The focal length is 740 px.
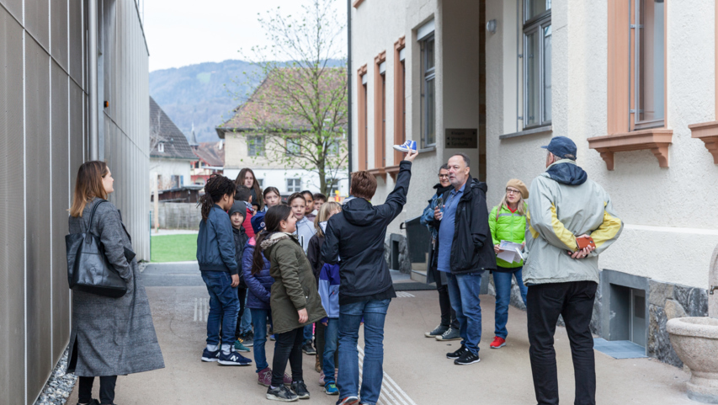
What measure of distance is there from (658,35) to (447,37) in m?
6.66

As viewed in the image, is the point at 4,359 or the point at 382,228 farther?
the point at 382,228

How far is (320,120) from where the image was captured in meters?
28.9

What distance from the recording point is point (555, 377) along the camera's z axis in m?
5.28

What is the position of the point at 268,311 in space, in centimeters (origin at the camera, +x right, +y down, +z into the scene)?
(-78, 94, 635)

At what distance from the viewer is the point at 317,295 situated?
5815 mm

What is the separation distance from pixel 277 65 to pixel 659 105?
23.4 meters

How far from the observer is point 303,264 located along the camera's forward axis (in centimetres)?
575

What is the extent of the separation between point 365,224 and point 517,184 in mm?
2960

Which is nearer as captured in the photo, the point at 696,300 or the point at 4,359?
the point at 4,359

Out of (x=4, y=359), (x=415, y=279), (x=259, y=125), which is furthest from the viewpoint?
(x=259, y=125)

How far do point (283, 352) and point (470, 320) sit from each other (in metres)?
2.13

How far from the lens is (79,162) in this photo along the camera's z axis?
813cm

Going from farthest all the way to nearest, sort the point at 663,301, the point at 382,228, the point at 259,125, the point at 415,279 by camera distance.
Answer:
the point at 259,125 → the point at 415,279 → the point at 663,301 → the point at 382,228

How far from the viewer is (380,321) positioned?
560cm

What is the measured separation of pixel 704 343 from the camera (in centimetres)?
549

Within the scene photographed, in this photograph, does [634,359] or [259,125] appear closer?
[634,359]

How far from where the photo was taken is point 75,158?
7.74 m

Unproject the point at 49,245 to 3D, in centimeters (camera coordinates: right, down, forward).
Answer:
(-249, 35, 594)

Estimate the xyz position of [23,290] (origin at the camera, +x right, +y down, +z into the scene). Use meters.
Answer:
(-2.22, 0.58, 4.88)

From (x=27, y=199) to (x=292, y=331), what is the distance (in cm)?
217

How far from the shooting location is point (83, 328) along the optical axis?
513cm

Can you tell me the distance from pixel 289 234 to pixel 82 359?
1744mm
